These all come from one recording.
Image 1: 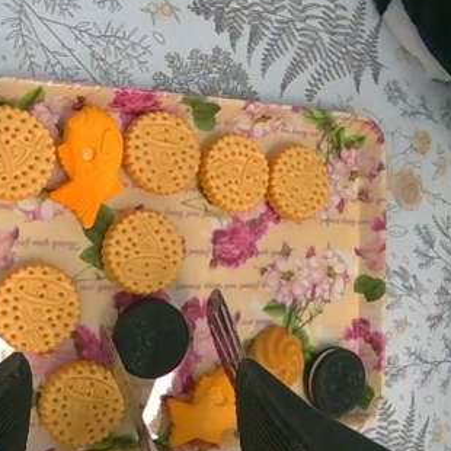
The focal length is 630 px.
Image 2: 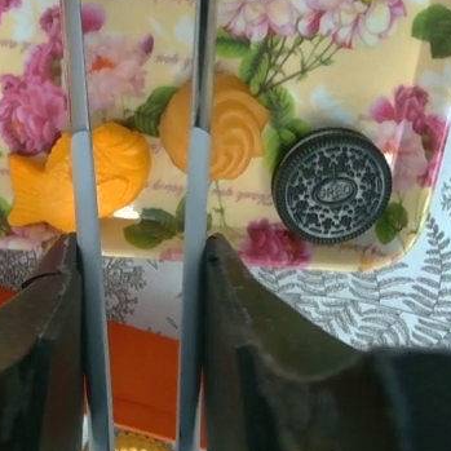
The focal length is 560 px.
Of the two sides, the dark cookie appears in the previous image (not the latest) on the left.
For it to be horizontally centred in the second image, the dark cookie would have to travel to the left.
